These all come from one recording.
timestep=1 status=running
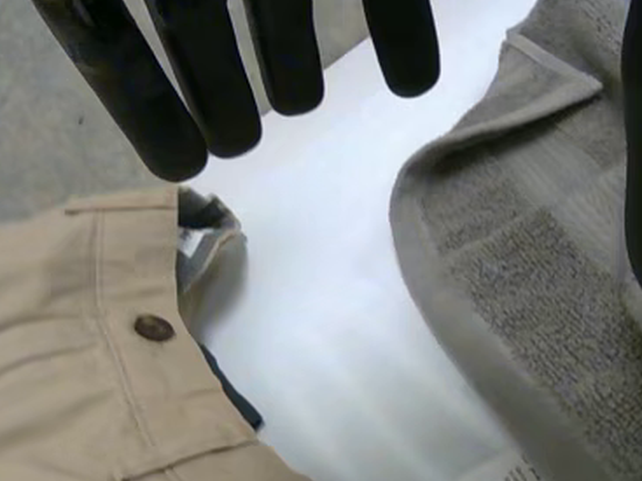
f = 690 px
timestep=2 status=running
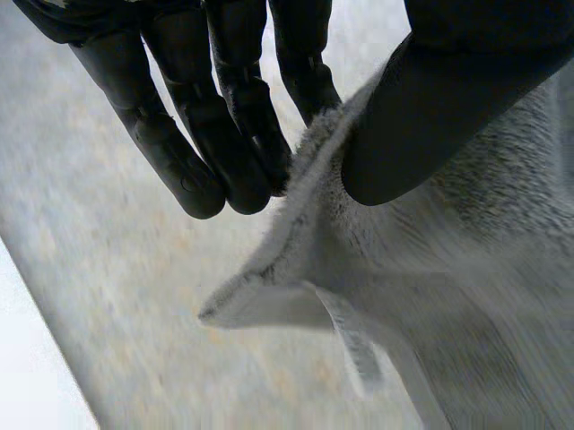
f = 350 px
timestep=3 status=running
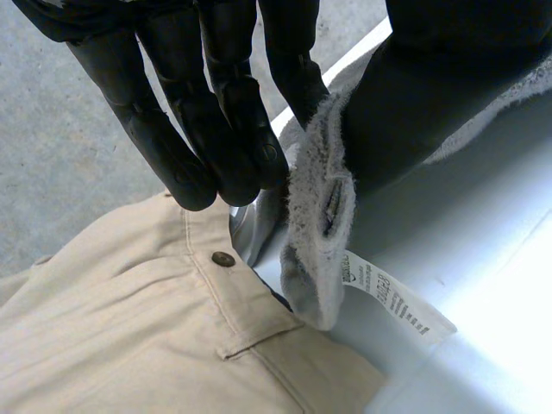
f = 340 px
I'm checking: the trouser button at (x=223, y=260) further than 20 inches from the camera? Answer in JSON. {"result": false}
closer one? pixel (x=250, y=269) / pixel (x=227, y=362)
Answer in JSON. {"result": "pixel (x=227, y=362)"}
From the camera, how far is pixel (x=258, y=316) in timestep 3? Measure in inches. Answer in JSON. {"result_in": 8.3}
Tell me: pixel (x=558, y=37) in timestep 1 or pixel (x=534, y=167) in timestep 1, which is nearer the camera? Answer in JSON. {"result": "pixel (x=534, y=167) in timestep 1"}
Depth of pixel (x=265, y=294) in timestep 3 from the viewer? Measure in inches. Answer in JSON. {"result_in": 9.0}
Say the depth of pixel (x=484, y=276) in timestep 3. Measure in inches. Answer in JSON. {"result_in": 7.3}
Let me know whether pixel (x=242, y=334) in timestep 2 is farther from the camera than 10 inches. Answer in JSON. {"result": true}
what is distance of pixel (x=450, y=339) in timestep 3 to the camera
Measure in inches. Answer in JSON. {"result_in": 6.9}
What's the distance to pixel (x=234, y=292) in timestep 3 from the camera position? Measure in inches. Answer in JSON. {"result_in": 9.1}
